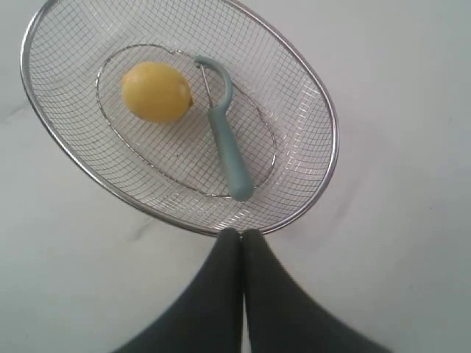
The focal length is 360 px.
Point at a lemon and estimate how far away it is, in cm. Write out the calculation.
Position in the image: (156, 90)
Opposite edges: (122, 92), (190, 92)
Apparent span = 190 - 122 = 68 px
True span ≈ 6.2 cm
Depth = focal length * true span / apparent span = 360 * 6.2 / 68 = 32.8 cm
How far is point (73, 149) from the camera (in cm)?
31.3
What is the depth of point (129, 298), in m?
0.335
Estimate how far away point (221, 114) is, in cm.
37.7
